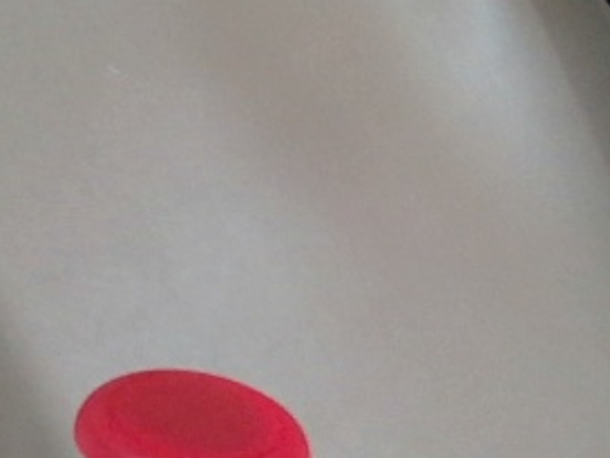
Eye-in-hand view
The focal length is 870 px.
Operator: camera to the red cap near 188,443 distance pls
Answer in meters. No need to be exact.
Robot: Approx. 0.13 m.
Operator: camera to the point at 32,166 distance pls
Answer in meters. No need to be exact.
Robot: Approx. 0.42 m.
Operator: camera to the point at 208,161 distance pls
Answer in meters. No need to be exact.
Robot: Approx. 0.44 m.
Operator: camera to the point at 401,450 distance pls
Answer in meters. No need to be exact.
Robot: Approx. 0.45 m.
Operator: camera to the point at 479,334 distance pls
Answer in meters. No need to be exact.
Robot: Approx. 0.47 m.
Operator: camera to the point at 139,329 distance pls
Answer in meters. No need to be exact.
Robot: Approx. 0.42 m.
